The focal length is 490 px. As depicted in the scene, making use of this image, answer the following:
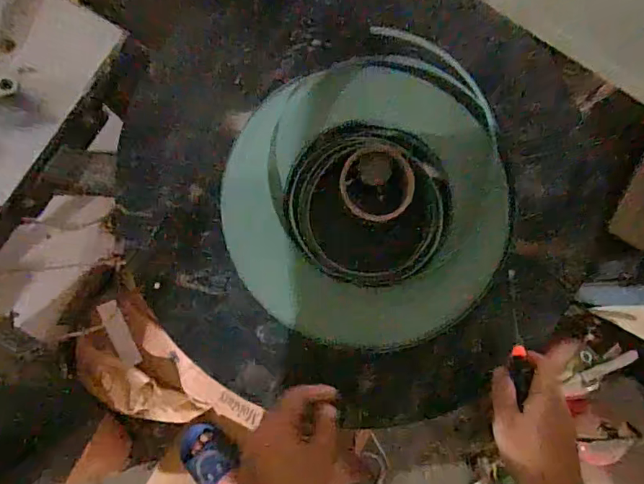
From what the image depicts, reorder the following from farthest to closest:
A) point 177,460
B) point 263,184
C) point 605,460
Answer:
point 177,460
point 605,460
point 263,184

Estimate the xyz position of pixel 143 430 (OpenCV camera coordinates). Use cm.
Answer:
(-45.0, 47.7, 127.3)

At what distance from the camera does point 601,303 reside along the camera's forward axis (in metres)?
1.044

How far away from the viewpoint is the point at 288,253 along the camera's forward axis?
0.569 metres

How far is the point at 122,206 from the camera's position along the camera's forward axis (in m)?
0.598

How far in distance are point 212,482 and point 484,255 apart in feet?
3.147

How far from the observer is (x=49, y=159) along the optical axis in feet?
1.957

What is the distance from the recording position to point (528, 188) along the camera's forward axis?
58.2cm

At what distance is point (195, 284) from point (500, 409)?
0.365m

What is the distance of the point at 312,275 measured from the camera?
22.40 inches

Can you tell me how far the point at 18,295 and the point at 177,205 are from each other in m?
0.453

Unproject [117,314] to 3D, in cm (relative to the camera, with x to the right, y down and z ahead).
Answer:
(-45.4, 16.1, 112.5)

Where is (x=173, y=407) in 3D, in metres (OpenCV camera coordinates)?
(-0.347, 0.387, 1.178)

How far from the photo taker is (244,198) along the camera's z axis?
0.570 meters

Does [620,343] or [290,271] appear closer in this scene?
[290,271]

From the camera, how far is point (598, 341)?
3.455ft

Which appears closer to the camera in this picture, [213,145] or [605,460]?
[213,145]

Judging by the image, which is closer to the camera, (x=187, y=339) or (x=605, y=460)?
(x=187, y=339)

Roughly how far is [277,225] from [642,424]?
912 millimetres

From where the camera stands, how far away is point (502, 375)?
1.720 feet

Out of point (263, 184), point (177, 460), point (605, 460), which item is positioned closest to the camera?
point (263, 184)

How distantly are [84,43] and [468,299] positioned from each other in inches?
21.40

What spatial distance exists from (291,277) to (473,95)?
309 millimetres
